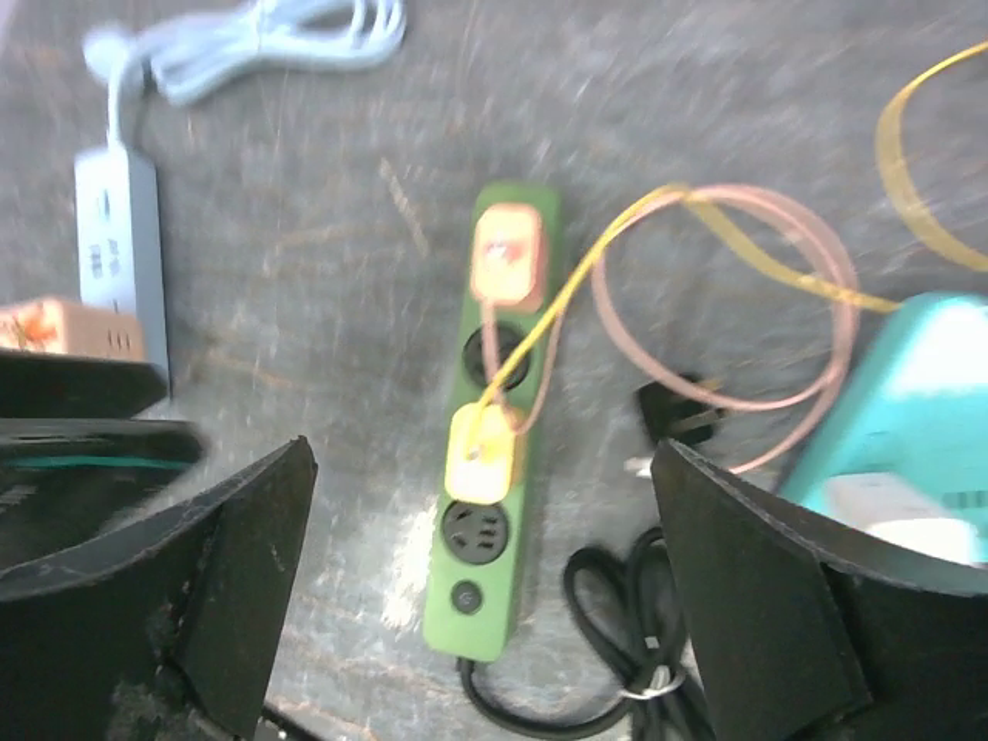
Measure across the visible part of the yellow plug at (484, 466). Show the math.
Real size ~ 4.4 cm
Opposite edges: (480, 504), (491, 406)
Size in pixels = sqrt((491 - 480)**2 + (504 - 406)**2) = 99 px
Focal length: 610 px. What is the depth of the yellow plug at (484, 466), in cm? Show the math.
Distance = focal length * real size / size in pixels = 610 * 4.4 / 99 = 27.1 cm
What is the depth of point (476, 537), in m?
0.31
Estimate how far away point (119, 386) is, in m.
0.21
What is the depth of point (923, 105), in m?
0.30
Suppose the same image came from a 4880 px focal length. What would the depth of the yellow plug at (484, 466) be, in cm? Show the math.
Distance = focal length * real size / size in pixels = 4880 * 4.4 / 99 = 216.9 cm
